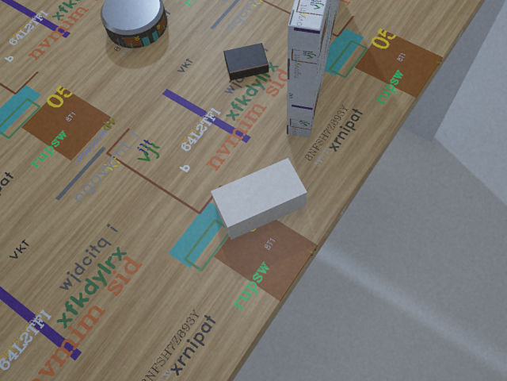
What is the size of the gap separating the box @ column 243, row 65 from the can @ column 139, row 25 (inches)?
3.7
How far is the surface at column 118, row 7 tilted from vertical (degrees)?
90
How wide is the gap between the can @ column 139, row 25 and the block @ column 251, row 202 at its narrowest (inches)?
10.0
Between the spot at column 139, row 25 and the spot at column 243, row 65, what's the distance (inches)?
5.7
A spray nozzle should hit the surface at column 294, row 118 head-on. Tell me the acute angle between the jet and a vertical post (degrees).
90
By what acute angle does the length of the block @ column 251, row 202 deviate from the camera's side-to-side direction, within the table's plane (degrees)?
24
